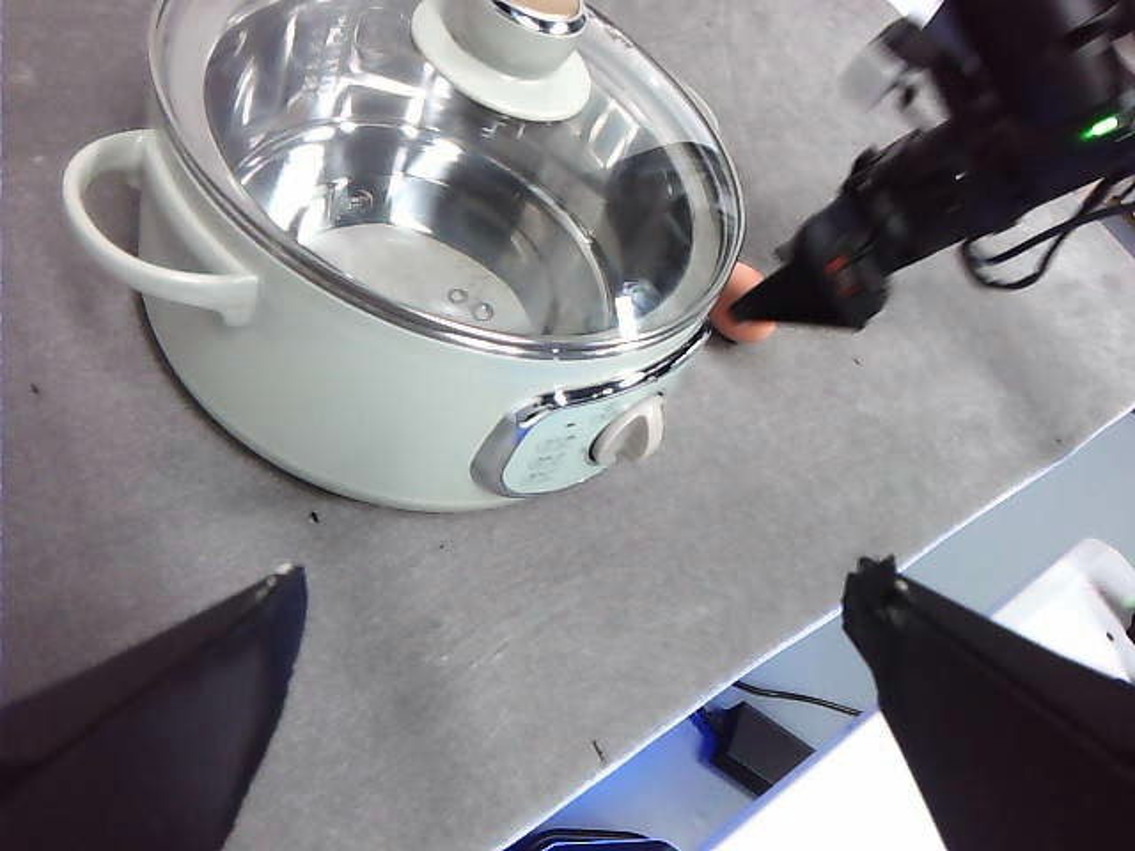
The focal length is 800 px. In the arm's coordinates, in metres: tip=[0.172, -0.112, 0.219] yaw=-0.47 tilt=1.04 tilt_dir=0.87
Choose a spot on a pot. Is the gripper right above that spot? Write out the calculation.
Pot: pixel (357, 373)
Where the gripper would land: (364, 834)
Error right in the image ≈ -0.039 m
Error up in the image ≈ 0.121 m
Image right, in the arm's axes = (cos(yaw), sin(yaw)) = (cos(-0.47), sin(-0.47)) = (0.892, -0.453)
Image up, in the arm's axes = (-sin(yaw), cos(yaw)) = (0.453, 0.892)
Move = error right * image right + error up * image up = -0.039 * (0.892, -0.453) + 0.121 * (0.453, 0.892) = (0.020, 0.126) m
Target = tip + move = (0.172, -0.112) + (0.020, 0.126) = (0.192, 0.014) m
Distance to move = sqrt(0.020^2 + 0.126^2) = 0.128 m
Lined up (within 0.02 m)? 0.128 >= 0.02, so no
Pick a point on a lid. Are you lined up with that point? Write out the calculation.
Lid: pixel (446, 169)
Where the gripper would land: (364, 834)
Error right in the image ≈ -0.015 m, after correcting for the viewing angle (in raw pixels, the point is right of the landing spot)
Error up in the image ≈ 0.308 m
Image right, in the arm's axes = (cos(yaw), sin(yaw)) = (cos(-0.47), sin(-0.47)) = (0.892, -0.453)
Image up, in the arm's axes = (-sin(yaw), cos(yaw)) = (0.453, 0.892)
Move = error right * image right + error up * image up = -0.015 * (0.892, -0.453) + 0.308 * (0.453, 0.892) = (0.126, 0.282) m
Target = tip + move = (0.172, -0.112) + (0.126, 0.282) = (0.298, 0.170) m
Distance to move = sqrt(0.126^2 + 0.282^2) = 0.309 m
Lined up (within 0.02 m)? 0.309 >= 0.02, so no
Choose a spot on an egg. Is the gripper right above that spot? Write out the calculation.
Egg: pixel (747, 330)
Where the gripper would land: (364, 834)
Error right in the image ≈ 0.192 m
Error up in the image ≈ 0.298 m
Image right, in the arm's axes = (cos(yaw), sin(yaw)) = (cos(-0.47), sin(-0.47)) = (0.892, -0.453)
Image up, in the arm's axes = (-sin(yaw), cos(yaw)) = (0.453, 0.892)
Move = error right * image right + error up * image up = 0.192 * (0.892, -0.453) + 0.298 * (0.453, 0.892) = (0.306, 0.179) m
Target = tip + move = (0.172, -0.112) + (0.306, 0.179) = (0.478, 0.067) m
Distance to move = sqrt(0.306^2 + 0.179^2) = 0.355 m
Lined up (within 0.02 m)? 0.355 >= 0.02, so no
